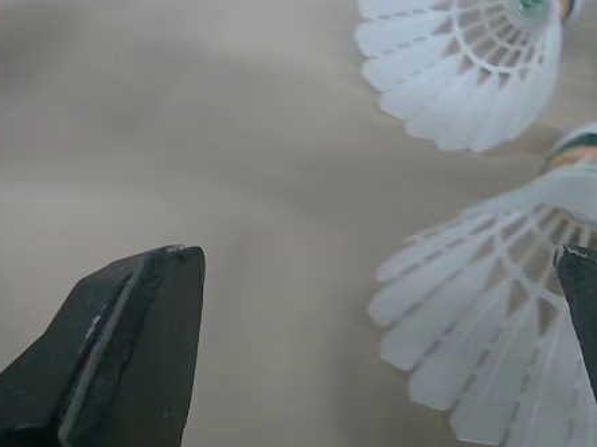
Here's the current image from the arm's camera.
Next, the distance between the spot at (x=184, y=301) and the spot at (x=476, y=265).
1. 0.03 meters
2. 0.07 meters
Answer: 2
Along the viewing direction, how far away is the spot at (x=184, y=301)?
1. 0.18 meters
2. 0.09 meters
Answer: 2
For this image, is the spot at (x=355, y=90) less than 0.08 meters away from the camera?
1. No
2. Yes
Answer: 1
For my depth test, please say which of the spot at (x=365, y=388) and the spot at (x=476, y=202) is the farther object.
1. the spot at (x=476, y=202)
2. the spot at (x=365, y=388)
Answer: 1
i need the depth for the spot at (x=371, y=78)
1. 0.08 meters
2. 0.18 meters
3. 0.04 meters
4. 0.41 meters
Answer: 2
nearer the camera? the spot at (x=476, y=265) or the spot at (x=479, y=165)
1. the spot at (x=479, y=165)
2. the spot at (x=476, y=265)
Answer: 2
